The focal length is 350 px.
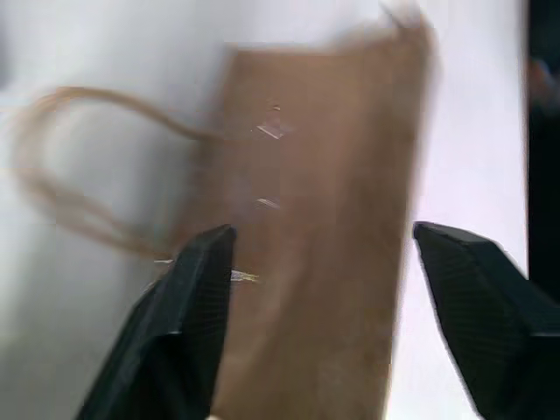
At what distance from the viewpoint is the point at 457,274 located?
0.248ft

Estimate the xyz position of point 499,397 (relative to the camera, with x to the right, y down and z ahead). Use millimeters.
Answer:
(42, 36, 65)

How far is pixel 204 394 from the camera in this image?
68mm

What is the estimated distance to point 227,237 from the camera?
9.3cm

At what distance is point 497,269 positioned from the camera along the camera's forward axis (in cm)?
6.8

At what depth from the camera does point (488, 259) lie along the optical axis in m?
0.071

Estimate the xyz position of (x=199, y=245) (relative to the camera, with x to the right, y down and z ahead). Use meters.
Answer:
(-0.017, 0.008, 0.079)

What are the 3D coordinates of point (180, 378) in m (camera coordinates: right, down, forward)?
(-0.018, 0.031, 0.064)

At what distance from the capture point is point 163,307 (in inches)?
2.47

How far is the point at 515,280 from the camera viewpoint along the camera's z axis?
0.066m

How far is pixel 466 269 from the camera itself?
2.83 inches

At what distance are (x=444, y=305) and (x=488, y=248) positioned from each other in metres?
0.017

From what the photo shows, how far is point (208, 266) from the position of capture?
74 millimetres
